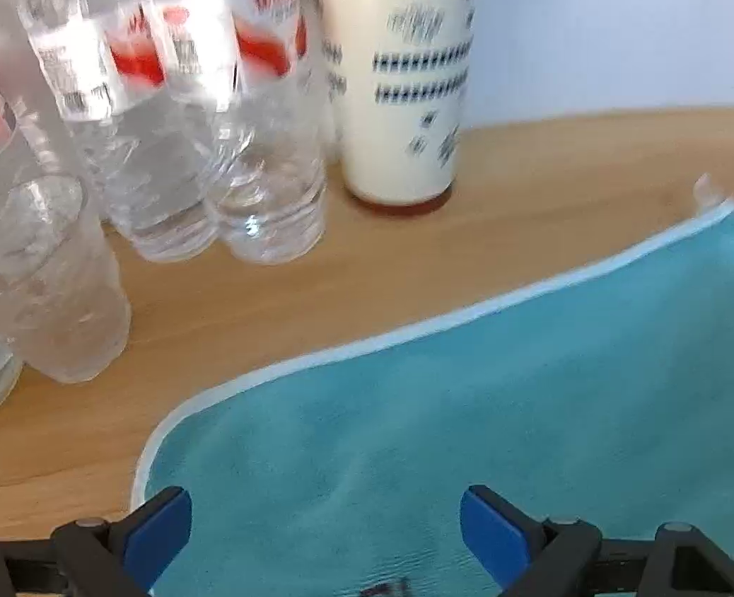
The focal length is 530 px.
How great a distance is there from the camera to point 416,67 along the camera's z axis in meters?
0.221

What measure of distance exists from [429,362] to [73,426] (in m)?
0.172

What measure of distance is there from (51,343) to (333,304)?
5.45 inches

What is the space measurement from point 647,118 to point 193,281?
0.361 meters

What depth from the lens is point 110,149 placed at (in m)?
0.223

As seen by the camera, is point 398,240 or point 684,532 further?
point 398,240

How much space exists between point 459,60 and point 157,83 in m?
0.135

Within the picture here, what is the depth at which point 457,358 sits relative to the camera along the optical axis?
230 millimetres

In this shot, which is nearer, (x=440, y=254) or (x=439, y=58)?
(x=439, y=58)

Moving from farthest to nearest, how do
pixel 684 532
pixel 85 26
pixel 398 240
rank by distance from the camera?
pixel 398 240 > pixel 85 26 > pixel 684 532

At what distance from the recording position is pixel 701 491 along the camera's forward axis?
180 millimetres

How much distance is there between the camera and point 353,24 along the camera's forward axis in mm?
210

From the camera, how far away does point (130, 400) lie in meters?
0.231

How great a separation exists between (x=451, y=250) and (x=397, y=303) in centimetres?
4.6

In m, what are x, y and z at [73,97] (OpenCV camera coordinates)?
(-0.128, -0.094, 0.200)

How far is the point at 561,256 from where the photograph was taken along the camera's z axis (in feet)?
0.893

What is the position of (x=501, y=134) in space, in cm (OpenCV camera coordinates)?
(9.4, -11.6, 35.2)

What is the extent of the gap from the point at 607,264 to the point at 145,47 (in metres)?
0.244

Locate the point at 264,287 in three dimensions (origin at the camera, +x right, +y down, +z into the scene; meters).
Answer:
(-0.053, -0.006, 0.270)

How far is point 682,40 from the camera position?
13.55 inches

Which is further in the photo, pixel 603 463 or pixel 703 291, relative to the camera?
pixel 703 291

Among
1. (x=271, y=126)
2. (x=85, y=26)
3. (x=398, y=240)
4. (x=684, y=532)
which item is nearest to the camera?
(x=684, y=532)

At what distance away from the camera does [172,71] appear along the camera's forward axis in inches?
7.77
